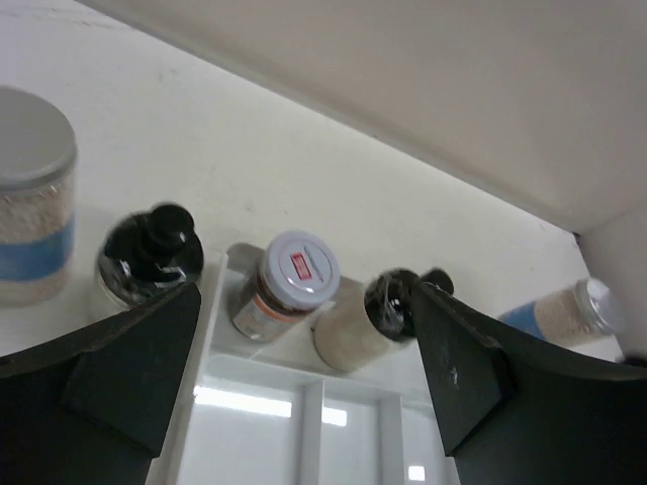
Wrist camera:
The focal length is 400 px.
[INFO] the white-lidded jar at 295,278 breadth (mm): 53
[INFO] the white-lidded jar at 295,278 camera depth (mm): 286
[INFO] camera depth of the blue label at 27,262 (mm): 233
